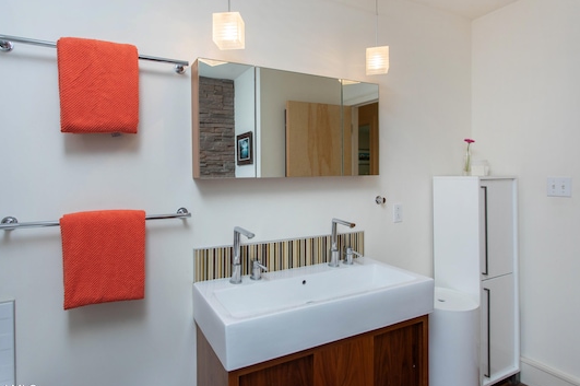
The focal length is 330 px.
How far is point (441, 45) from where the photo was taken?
225cm

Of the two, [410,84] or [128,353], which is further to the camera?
[410,84]

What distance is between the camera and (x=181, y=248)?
1454 millimetres

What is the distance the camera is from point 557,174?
2.01 meters

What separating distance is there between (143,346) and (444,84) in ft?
7.73

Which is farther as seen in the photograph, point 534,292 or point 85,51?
point 534,292

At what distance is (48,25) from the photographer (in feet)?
3.87

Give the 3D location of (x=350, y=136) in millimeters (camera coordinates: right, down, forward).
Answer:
(331, -318, 1817)

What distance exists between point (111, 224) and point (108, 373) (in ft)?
2.05

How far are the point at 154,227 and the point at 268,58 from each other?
98 centimetres

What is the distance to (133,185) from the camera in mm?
1349

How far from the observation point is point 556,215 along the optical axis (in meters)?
2.03

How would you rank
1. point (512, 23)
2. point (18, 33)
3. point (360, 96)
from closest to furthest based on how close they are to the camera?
point (18, 33)
point (360, 96)
point (512, 23)

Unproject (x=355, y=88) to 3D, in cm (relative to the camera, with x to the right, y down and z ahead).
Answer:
(37, -59, 183)

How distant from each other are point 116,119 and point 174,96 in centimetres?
30

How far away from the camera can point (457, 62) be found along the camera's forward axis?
234 cm

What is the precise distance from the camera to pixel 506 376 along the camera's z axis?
2.12m

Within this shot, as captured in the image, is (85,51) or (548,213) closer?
(85,51)

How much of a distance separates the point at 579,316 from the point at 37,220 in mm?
2759

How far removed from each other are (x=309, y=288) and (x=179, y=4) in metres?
1.44

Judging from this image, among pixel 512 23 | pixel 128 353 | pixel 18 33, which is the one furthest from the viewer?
pixel 512 23

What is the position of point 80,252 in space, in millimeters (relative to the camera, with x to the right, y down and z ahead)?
(-754, 211, 1152)

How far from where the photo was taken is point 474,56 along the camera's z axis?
241cm
